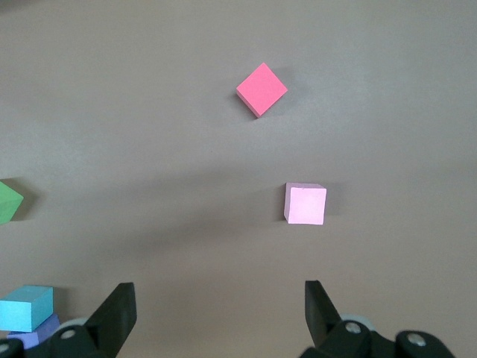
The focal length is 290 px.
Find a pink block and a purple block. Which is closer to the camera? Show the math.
Pink block: at (262, 89), depth ≈ 46.0 cm
Purple block: at (30, 339), depth ≈ 53.2 cm
Depths: 46.0 < 53.2
Answer: pink block
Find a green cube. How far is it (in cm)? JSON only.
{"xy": [10, 199], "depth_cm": 52.9}
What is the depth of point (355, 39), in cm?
50.3
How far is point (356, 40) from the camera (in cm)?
50.3
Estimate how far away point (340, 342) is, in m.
0.10
